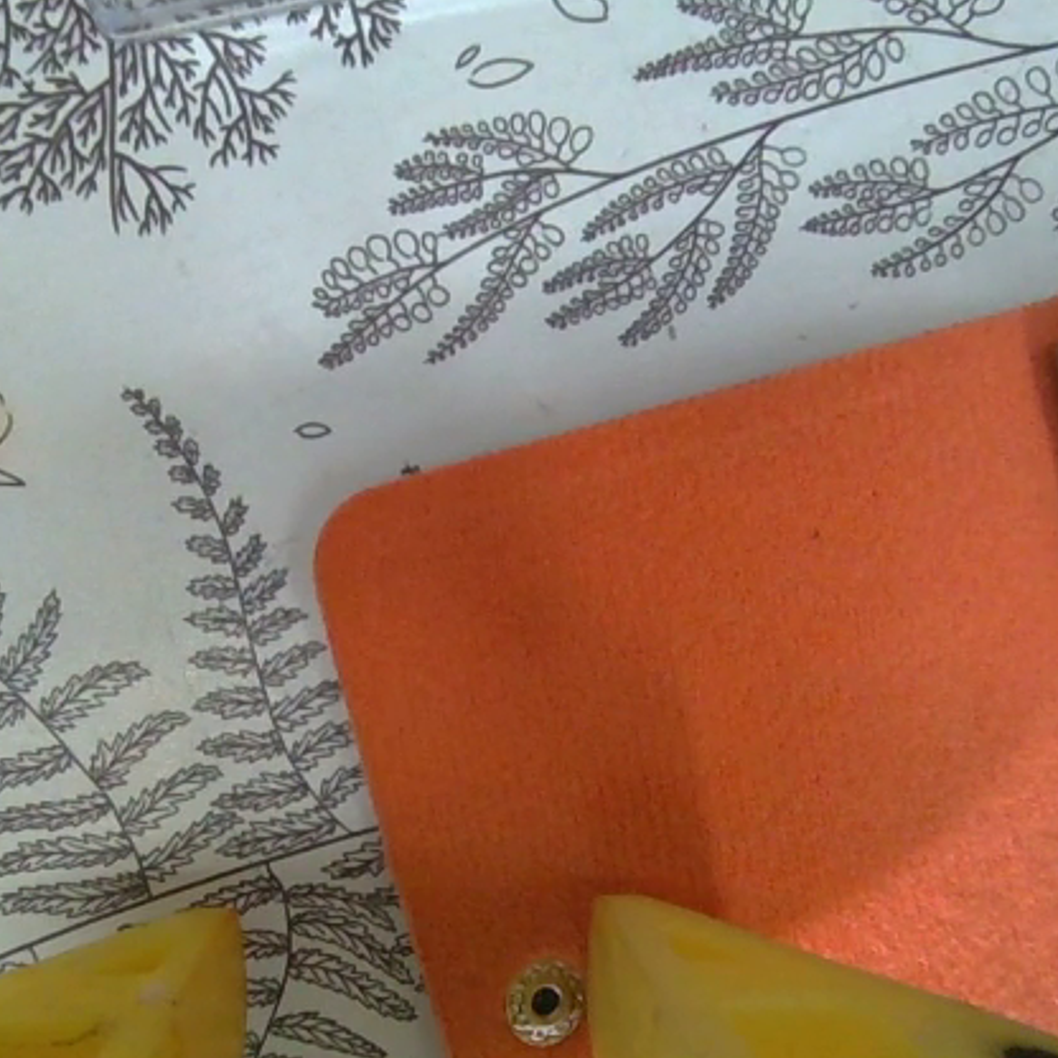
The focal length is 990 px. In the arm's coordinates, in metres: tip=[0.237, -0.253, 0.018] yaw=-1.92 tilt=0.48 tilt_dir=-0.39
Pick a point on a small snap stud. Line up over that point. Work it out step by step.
Small snap stud: pixel (542, 1003)
Where the gripper would land: (416, 949)
Offset right in the picture ≈ 0.012 m
Offset up in the picture ≈ -0.005 m
Picture right, in the arm's axes = (cos(yaw), sin(yaw)) = (cos(-1.92), sin(-1.92)) = (-0.342, -0.940)
Picture up, in the arm's axes = (-sin(yaw), cos(yaw)) = (0.940, -0.342)
Move = offset right * picture right + offset up * picture up = 0.012 * (-0.342, -0.940) + (-0.005) * (0.940, -0.342) = (-0.009, -0.010) m
Goal = tip + move = (0.237, -0.253) + (-0.009, -0.010) = (0.228, -0.263) m
Length of the move = sqrt((-0.009)^2 + (-0.010)^2) = 0.013 m
Lined up already (within 0.02 m)? 0.013 < 0.02, so yes
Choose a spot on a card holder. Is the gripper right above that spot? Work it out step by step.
Card holder: pixel (771, 693)
Where the gripper would land: (416, 949)
Offset right in the picture ≈ 0.034 m
Offset up in the picture ≈ 0.024 m
Picture right, in the arm's axes = (cos(yaw), sin(yaw)) = (cos(-1.92), sin(-1.92)) = (-0.342, -0.940)
Picture up, in the arm's axes = (-sin(yaw), cos(yaw)) = (0.940, -0.342)
Move = offset right * picture right + offset up * picture up = 0.034 * (-0.342, -0.940) + 0.024 * (0.940, -0.342) = (0.011, -0.040) m
Goal = tip + move = (0.237, -0.253) + (0.011, -0.040) = (0.248, -0.293) m
Length of the move = sqrt(0.011^2 + (-0.040)^2) = 0.041 m
Lined up (within 0.02 m)? 0.041 >= 0.02, so no
